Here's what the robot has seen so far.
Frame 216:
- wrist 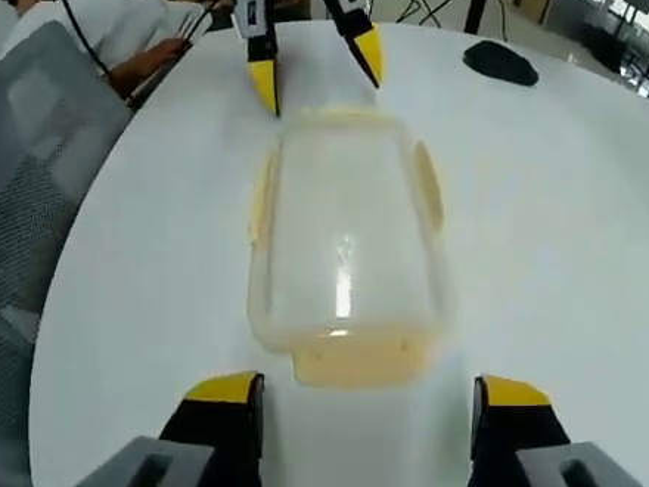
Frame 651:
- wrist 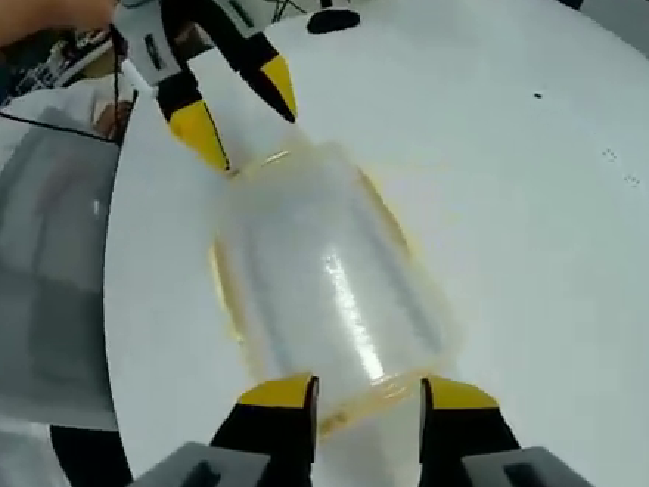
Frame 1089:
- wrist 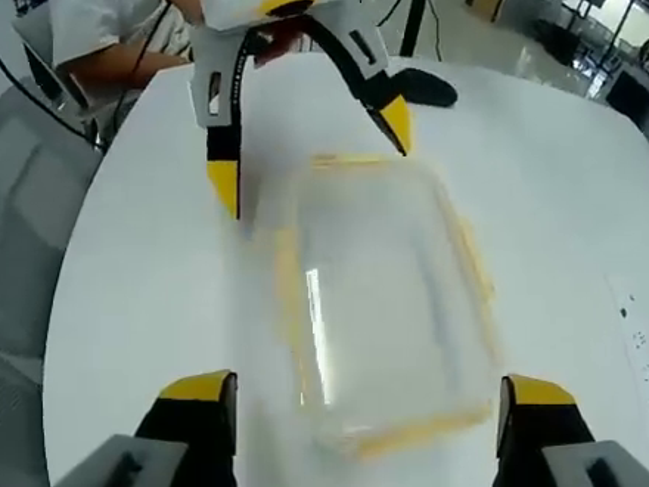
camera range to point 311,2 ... 4.4 in
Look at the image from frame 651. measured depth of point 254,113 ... 14.9 in
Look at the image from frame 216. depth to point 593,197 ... 7.8 in
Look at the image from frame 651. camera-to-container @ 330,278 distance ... 9.7 in
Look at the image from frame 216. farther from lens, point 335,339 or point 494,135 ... point 494,135
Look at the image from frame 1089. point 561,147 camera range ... 14.3 in
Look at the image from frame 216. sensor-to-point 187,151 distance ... 9.3 in
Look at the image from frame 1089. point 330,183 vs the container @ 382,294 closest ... the container @ 382,294
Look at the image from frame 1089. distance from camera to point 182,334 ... 8.4 in
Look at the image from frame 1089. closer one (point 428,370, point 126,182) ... point 428,370
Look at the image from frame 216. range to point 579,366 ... 5.2 in
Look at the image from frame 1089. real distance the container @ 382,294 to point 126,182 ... 11.5 in
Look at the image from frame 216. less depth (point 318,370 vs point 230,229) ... point 318,370
